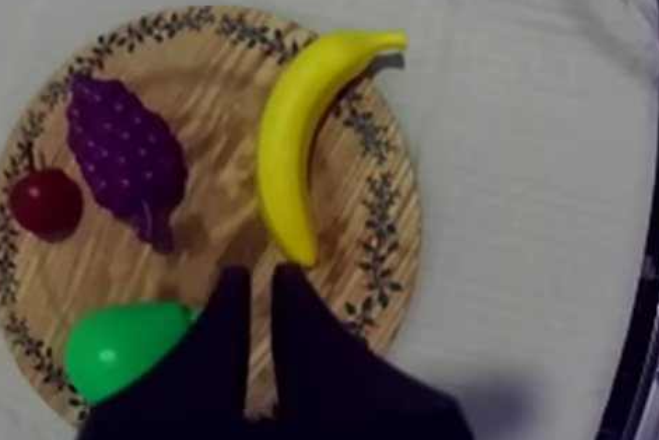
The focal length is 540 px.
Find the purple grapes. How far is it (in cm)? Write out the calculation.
Pixel: (128, 154)
Endpoints: (94, 198), (164, 119)
Size in pixels = √((164 − 94)² + (198 − 119)²) = 106 px
True size ≈ 7.2 cm
Depth = focal length × true size ÷ size in pixels = 540 × 7.2 ÷ 106 = 36.7 cm
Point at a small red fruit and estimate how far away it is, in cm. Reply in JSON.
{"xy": [45, 201], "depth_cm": 36.7}
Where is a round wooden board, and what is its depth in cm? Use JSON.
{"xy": [385, 252], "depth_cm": 32.9}
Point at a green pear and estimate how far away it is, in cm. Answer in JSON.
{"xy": [128, 345], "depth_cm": 30.9}
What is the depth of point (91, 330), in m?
0.314
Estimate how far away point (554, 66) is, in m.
0.327
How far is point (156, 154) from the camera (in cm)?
34.9
